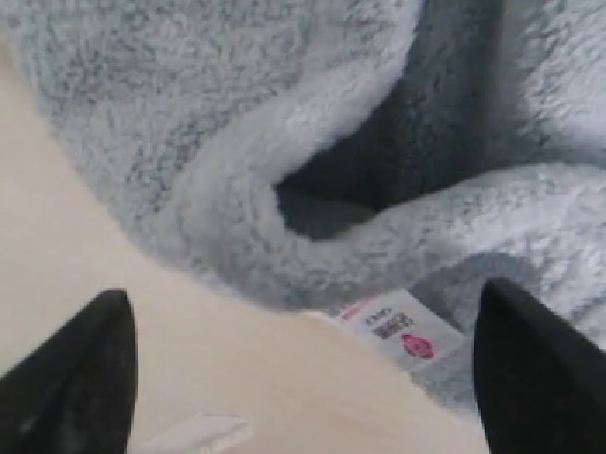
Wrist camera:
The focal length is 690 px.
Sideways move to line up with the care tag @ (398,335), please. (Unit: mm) The TCP must translate sideways to align with the care tag @ (398,335), by 26 mm to the right.
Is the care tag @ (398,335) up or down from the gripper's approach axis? In the tool frame, pointing straight at the care tag @ (398,335) requires the gripper to move down.
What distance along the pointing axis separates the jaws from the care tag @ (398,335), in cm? Counting only the direction the gripper points, the care tag @ (398,335) is ahead of the jaw tips by 5.4 cm.
